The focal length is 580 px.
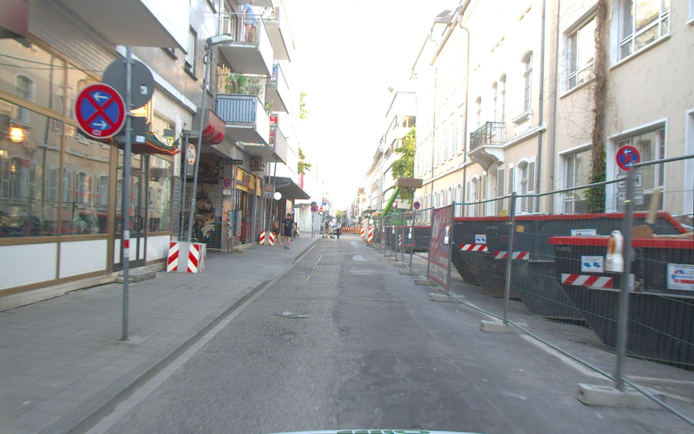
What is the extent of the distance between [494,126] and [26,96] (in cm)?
2291

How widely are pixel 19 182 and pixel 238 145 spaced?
16.1 m

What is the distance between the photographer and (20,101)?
26.7 feet

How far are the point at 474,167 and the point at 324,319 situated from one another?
23169 millimetres

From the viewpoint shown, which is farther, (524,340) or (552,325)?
(552,325)

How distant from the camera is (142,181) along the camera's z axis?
43.7 feet

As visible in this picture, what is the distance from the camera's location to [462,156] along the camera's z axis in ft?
114

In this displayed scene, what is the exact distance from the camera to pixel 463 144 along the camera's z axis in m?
34.1

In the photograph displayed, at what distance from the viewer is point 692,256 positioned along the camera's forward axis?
444 centimetres

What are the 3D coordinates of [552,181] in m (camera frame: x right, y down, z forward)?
(6.83, -1.04, 19.91)

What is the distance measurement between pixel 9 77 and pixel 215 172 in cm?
1641

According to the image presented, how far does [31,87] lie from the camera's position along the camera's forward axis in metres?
8.99

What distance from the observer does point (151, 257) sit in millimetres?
15131

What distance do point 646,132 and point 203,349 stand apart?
12047 millimetres

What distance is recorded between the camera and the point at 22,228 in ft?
28.8

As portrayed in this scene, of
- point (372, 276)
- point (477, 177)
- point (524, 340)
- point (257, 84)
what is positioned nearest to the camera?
point (524, 340)

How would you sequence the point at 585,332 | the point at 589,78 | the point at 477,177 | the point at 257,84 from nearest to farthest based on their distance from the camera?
the point at 585,332 → the point at 589,78 → the point at 257,84 → the point at 477,177

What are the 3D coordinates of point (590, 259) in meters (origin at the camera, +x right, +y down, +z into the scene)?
(2.51, 0.47, 6.17)

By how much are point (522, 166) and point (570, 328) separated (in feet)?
48.2

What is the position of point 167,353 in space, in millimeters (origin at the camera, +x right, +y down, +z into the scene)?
(-2110, 1519, 6670)

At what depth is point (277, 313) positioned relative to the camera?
10125mm

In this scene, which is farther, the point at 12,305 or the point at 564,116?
the point at 564,116

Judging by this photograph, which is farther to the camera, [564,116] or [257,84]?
[257,84]
